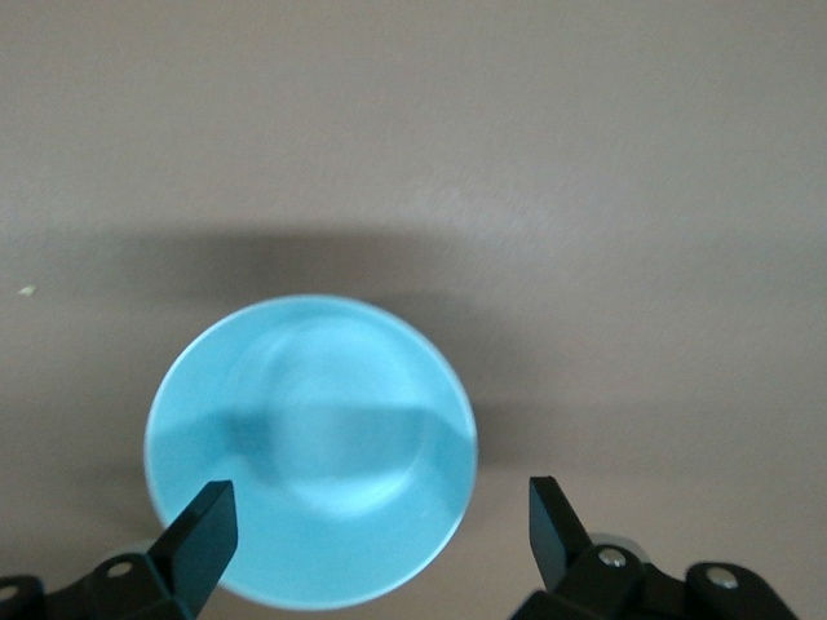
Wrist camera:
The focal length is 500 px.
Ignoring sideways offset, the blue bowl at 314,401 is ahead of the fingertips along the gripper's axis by 3 in.
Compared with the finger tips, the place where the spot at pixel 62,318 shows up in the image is higher.
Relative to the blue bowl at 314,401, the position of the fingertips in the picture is lower.
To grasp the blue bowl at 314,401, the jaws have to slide left.
